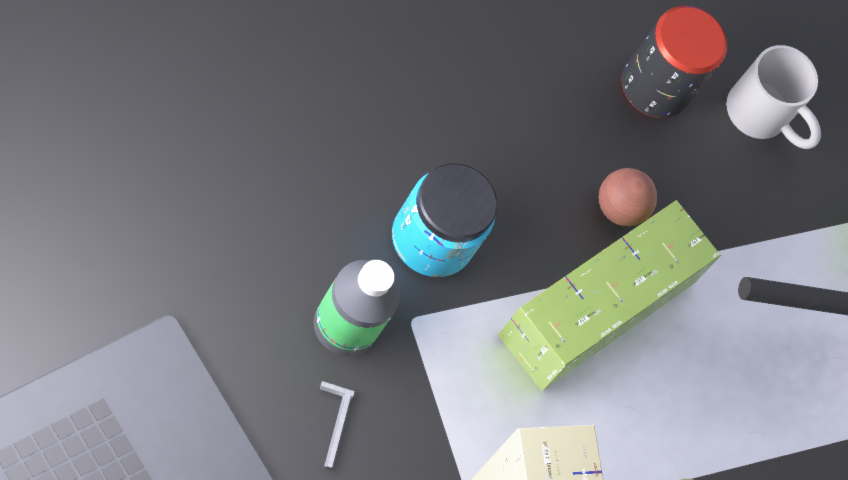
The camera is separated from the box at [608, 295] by 2.42m.
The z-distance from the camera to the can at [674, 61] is 2.49m.
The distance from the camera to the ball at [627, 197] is 2.49m.
